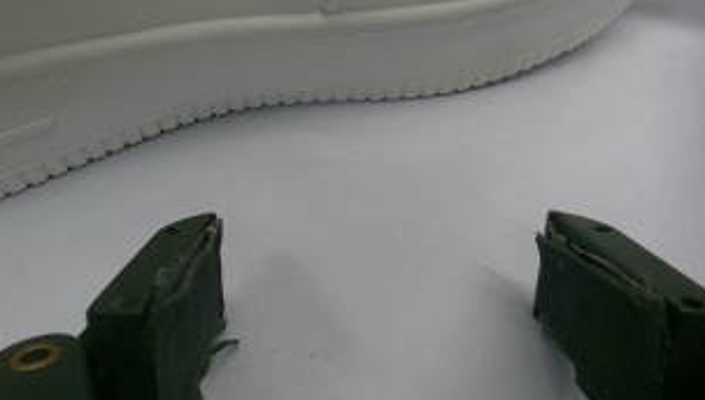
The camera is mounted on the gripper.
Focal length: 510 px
Operator: Kindly provide the distance between the point at (506,284) and the point at (22,270). In inches, please. Return JSON.
Robot: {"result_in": 4.3}
Operator: 10 inches: is the point at (531,33) farther than that from the camera? Return JSON.
Robot: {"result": false}
Operator: Estimate depth: the point at (22,270). In inches, please. Return JSON.
Robot: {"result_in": 4.4}
